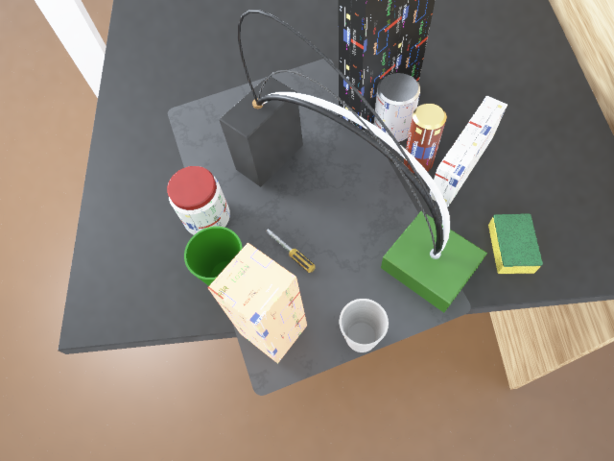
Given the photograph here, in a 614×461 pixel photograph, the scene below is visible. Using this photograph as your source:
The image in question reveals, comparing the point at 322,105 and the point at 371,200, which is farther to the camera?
the point at 371,200

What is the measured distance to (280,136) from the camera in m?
0.82

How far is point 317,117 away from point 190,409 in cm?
113.9

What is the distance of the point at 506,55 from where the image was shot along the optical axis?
98.7 centimetres

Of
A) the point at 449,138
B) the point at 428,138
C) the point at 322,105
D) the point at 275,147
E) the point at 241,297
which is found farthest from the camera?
the point at 449,138

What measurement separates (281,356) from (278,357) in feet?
0.04

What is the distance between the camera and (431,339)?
5.450ft

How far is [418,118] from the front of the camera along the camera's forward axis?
75.7 centimetres

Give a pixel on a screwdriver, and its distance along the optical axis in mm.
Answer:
[295, 254], 791 mm

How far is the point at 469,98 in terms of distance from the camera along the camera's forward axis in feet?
3.08

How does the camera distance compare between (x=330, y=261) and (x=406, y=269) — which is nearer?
(x=406, y=269)

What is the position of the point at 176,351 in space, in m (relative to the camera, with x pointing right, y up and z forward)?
(-0.469, -0.431, 1.699)

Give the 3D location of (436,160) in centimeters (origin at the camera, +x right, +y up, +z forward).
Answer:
(23.9, 12.9, 87.8)

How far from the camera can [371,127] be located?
66.3cm

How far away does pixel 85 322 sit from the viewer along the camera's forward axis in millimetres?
777

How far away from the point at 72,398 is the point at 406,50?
1.56 m

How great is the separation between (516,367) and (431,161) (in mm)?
969

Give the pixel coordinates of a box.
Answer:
(468, 149)

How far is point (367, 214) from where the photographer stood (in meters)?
0.83

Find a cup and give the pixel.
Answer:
(211, 253)
